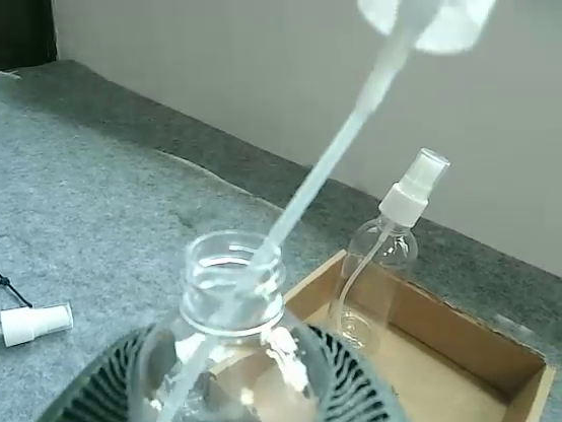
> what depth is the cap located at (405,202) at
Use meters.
0.259 meters, roughly.
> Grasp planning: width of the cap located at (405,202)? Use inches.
0.7 inches
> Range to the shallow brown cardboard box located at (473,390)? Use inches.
That's 12.3 inches.
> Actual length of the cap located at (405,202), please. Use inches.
Approximately 1.7 inches.
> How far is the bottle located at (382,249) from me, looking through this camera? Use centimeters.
Close to 27.9 centimeters.
